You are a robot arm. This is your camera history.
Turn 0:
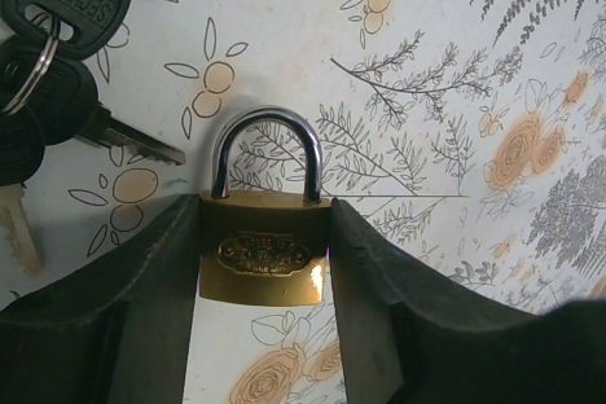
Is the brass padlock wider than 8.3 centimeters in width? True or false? false
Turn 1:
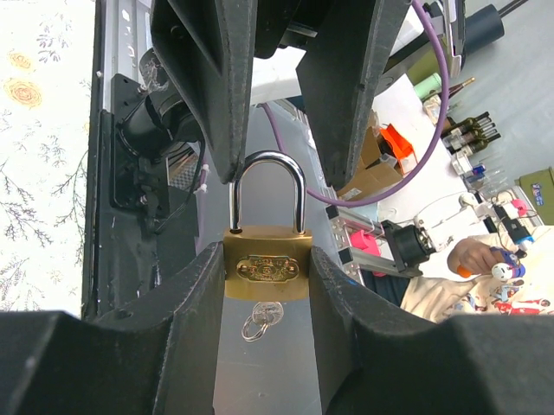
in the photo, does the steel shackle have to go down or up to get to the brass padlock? down
